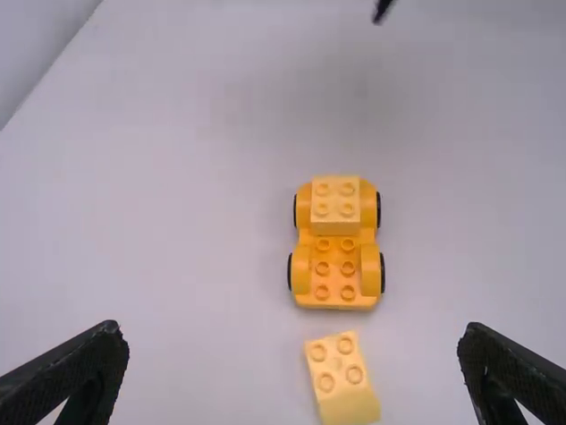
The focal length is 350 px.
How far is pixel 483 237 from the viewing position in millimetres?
241

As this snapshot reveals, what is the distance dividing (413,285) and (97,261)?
244 millimetres

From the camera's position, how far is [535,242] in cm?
23.3

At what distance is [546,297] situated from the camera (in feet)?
0.701

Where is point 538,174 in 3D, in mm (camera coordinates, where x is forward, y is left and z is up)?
(259, -194, 29)

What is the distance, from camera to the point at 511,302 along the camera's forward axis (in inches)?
8.48

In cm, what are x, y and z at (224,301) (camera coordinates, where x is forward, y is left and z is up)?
(24.9, 4.1, -6.3)

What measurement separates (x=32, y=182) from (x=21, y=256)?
85 millimetres

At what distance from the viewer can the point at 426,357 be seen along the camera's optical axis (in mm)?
208

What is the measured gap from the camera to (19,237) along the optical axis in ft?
1.026

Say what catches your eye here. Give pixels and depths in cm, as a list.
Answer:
- loose yellow block (342, 378): 19.1 cm
- fitted block (335, 205): 22.7 cm

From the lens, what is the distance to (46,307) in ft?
0.888

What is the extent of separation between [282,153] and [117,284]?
6.77 inches

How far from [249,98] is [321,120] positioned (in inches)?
3.29

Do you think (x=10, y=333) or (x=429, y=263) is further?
(x=10, y=333)

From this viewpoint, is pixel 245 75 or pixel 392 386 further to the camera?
pixel 245 75

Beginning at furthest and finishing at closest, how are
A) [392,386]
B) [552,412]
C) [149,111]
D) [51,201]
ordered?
1. [149,111]
2. [51,201]
3. [392,386]
4. [552,412]

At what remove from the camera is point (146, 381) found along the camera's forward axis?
229 mm
